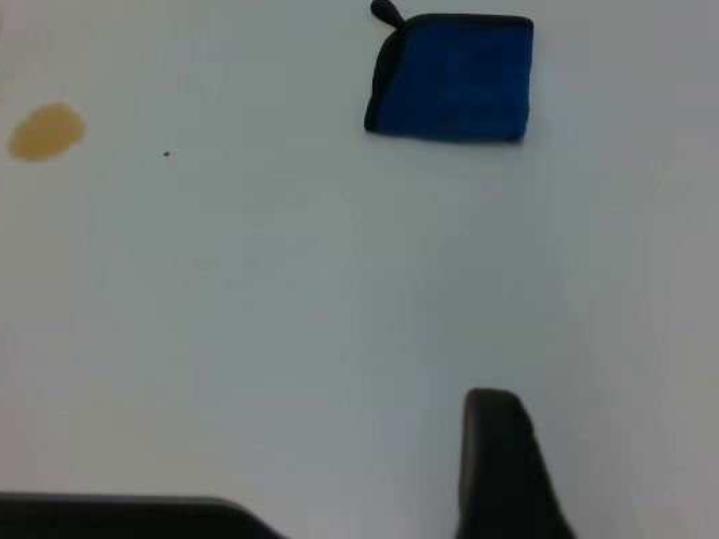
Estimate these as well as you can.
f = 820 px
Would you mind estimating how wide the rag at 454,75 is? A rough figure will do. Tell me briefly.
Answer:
My estimate is 112 millimeters.
